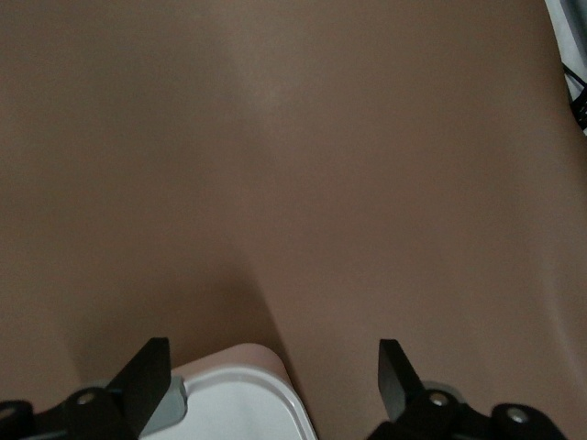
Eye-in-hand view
depth at the spot at pixel column 379, row 181 (inches): 17.4
the box at column 243, row 404 camera range (inches): 11.4
the spot at pixel column 455, row 116 depth value (inches): 17.5
the spot at pixel column 321, row 93 depth (inches): 17.3
distance between the box at column 243, row 404 and the spot at pixel column 370, row 349 (inches): 8.1
the spot at pixel column 548, row 408 camera distance (inches): 17.7
depth to the spot at pixel column 370, row 349 (inches): 17.4
